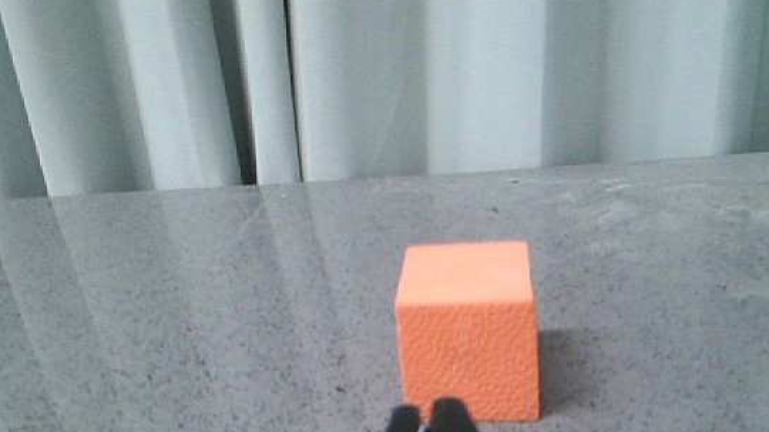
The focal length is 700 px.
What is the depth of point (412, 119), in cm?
65.6
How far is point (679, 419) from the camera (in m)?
0.30
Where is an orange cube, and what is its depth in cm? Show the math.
Position in the image: (466, 311)
Endpoints: (400, 333), (538, 330)
Apparent span = sqrt((538 - 400)^2 + (333 - 330)^2) = 138 px
Physical span: about 5.8 cm
Depth = focal length * physical span / apparent span = 700 * 5.8 / 138 = 29.4 cm
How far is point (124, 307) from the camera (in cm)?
45.0
